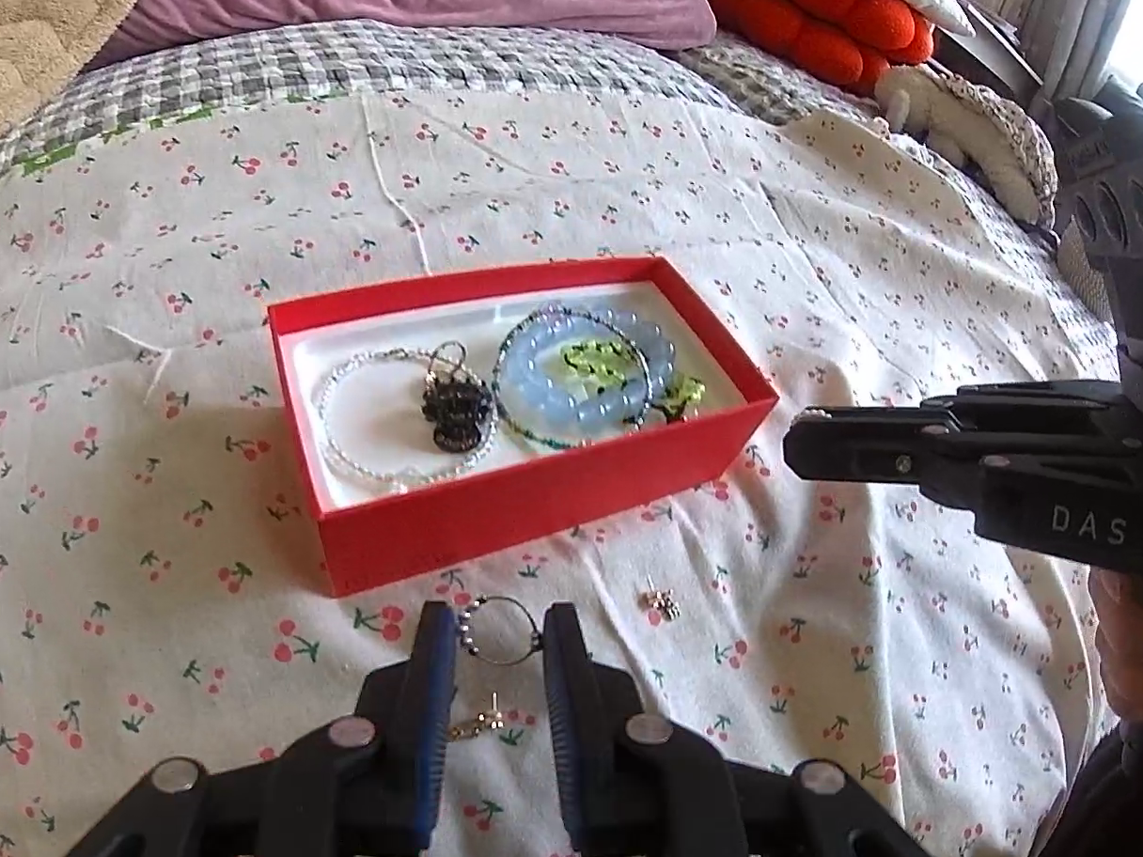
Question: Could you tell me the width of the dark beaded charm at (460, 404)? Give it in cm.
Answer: Approx. 2.3 centimetres.

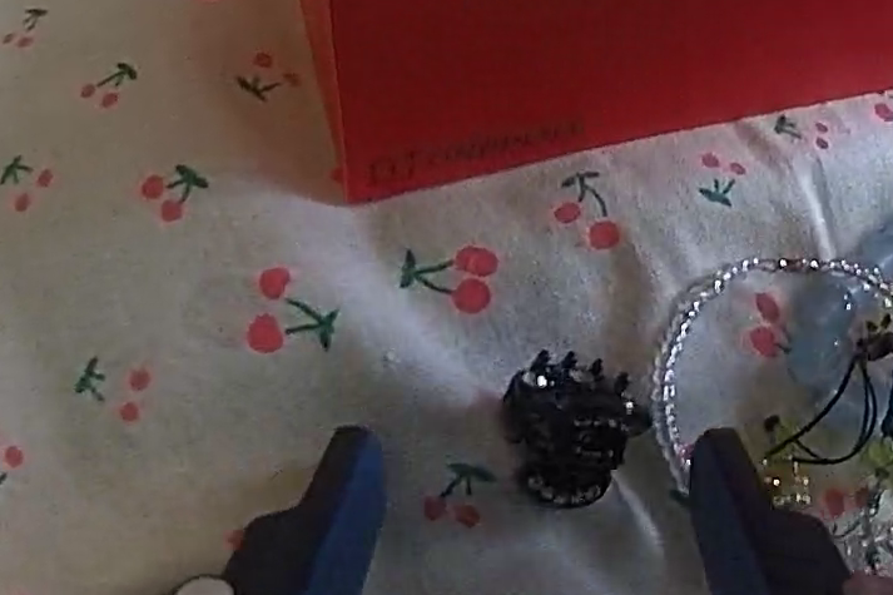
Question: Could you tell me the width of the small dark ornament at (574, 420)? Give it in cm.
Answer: Approx. 2.3 centimetres.

